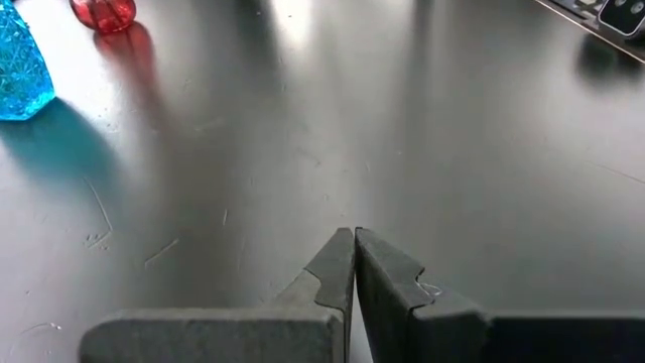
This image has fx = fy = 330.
Input: Kindly provide the distance between point (417, 204) and point (333, 335). Measure in inches. A rough figure will do.
Output: 7 inches.
Input: point (333, 335) or point (453, 115) nearer to camera
Output: Point (333, 335).
Input: What's the distance to point (424, 139) from the camera position in inches? A rough figure will do.
Output: 9 inches.
Input: So which is further, point (417, 204) or point (617, 93)?
Output: Point (617, 93).
Input: What's the z-distance of point (108, 155) from the camera in inches? A rough figure will do.
Output: 10 inches.
Input: From the viewpoint of this shot, is point (312, 291) under 5 inches away?
Output: Yes.
Input: How far is point (108, 155) located from point (453, 115) in inches? A rough figure will do.
Output: 10 inches.
